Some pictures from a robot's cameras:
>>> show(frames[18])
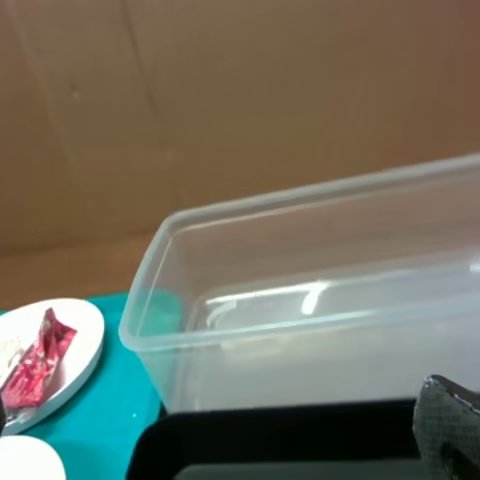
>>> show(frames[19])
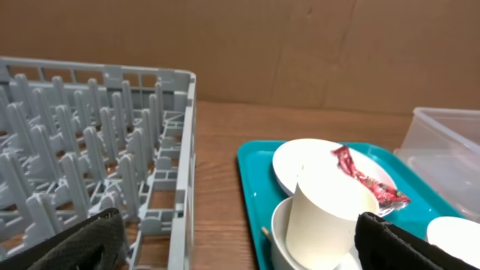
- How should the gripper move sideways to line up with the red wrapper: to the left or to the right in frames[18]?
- Left.
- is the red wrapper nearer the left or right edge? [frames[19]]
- Right.
